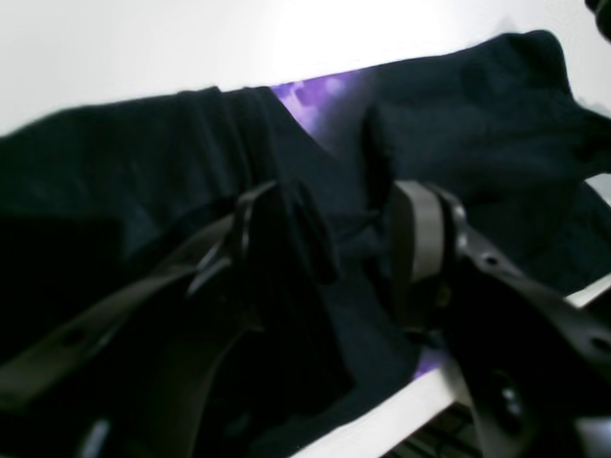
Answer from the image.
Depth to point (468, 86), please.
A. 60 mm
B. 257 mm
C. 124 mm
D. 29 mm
B.
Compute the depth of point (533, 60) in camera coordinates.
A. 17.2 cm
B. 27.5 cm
B.
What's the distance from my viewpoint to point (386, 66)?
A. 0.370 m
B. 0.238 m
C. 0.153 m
B.
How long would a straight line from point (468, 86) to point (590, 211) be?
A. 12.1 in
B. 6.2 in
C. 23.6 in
B.
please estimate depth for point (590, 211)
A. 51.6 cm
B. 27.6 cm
B.
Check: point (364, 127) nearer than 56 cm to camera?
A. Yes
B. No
A.
